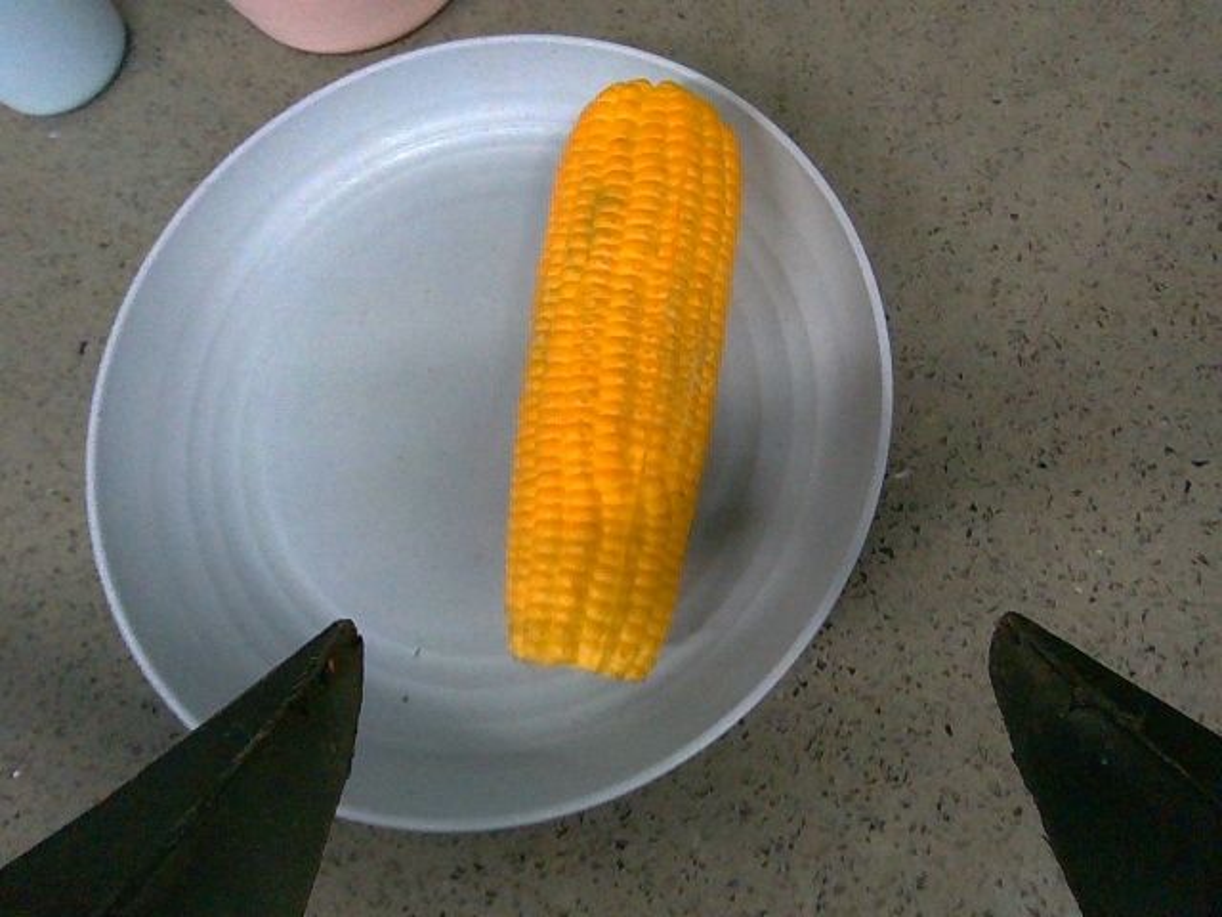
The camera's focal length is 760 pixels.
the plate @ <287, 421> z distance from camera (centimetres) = 23.5
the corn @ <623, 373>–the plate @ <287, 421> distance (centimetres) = 12.0
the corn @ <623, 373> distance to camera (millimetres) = 175
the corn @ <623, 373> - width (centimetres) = 4.6
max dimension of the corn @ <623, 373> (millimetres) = 146
